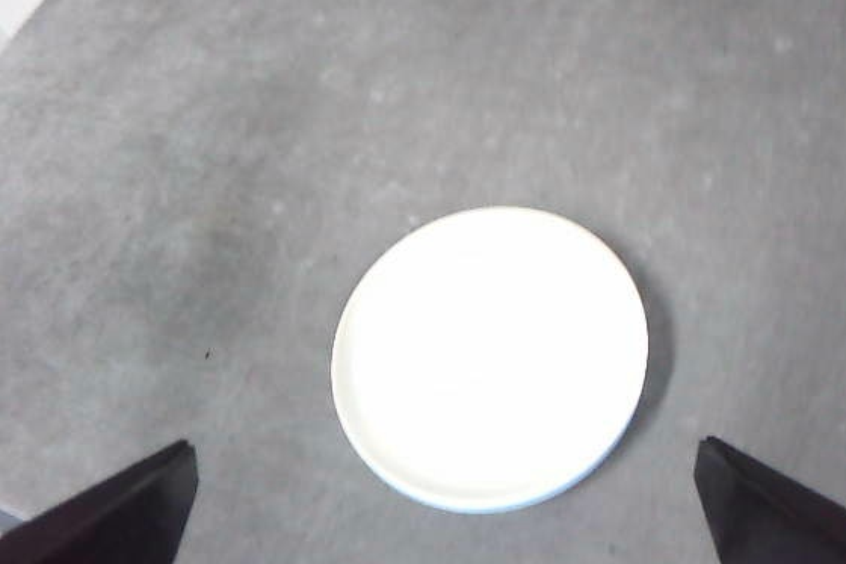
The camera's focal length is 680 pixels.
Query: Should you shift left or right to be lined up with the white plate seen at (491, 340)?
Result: right
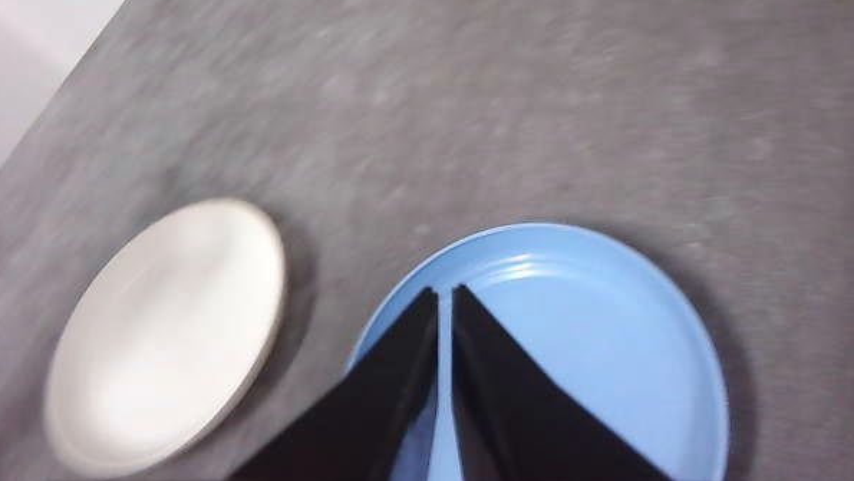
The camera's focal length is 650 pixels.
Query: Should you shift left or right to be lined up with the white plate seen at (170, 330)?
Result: left
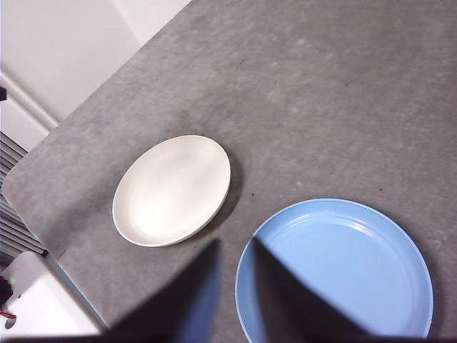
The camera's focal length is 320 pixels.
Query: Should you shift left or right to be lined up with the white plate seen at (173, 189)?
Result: left
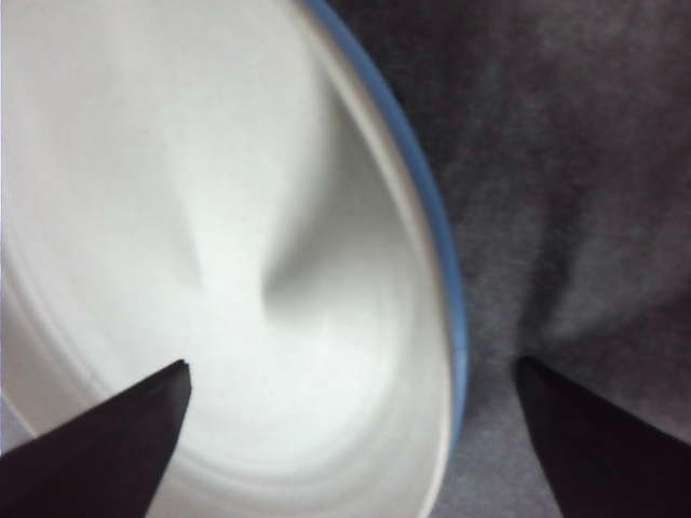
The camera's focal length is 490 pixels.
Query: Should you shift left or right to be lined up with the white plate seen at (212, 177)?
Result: left
